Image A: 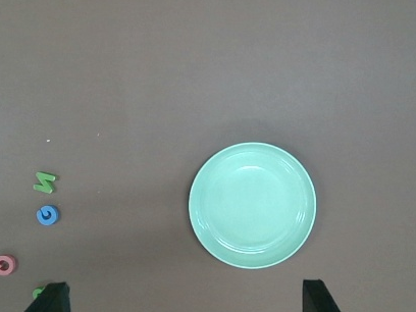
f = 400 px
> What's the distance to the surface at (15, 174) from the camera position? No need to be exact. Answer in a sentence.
It's 64 cm away.
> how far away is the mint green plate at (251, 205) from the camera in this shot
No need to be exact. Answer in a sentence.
That's 63 cm.
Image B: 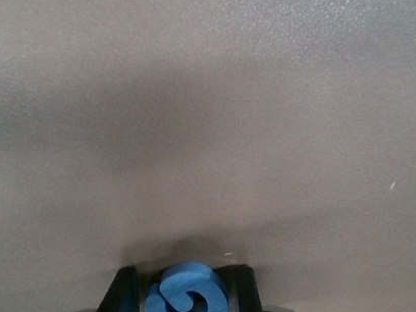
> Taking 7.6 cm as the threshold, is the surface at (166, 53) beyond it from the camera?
Yep.
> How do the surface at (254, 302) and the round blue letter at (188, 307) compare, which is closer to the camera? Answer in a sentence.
The surface at (254, 302) is in front.
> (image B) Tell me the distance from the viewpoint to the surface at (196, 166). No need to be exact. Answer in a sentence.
It's about 14 cm away.
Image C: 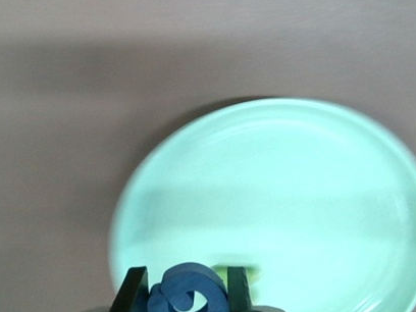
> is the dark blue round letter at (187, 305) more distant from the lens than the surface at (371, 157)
Nope.
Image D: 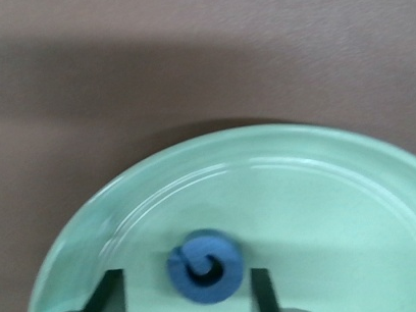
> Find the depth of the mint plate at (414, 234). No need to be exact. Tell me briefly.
Approximately 16 cm.
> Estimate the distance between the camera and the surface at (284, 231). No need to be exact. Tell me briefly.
Depth: 17 cm.
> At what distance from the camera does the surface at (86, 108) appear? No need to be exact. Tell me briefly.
Approximately 16 cm.
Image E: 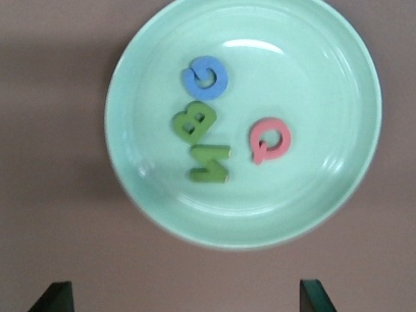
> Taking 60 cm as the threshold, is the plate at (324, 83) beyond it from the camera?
Nope.
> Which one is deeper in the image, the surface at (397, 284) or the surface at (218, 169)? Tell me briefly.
Probably the surface at (397, 284).
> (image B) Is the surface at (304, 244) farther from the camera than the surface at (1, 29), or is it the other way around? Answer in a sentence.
The surface at (304, 244) is more distant.
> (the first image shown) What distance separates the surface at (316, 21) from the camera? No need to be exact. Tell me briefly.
61 cm or so.
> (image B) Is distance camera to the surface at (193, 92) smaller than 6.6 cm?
Nope.
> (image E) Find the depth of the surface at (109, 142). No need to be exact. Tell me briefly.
28 cm.
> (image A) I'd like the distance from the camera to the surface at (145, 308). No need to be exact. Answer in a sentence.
It's about 65 cm away.
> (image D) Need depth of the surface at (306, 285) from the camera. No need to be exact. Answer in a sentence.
It's 17 cm away.
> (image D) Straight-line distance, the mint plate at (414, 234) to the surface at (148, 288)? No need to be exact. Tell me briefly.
Somewhere around 11 cm.
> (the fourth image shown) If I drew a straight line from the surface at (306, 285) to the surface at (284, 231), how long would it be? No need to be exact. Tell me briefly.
approx 3 cm
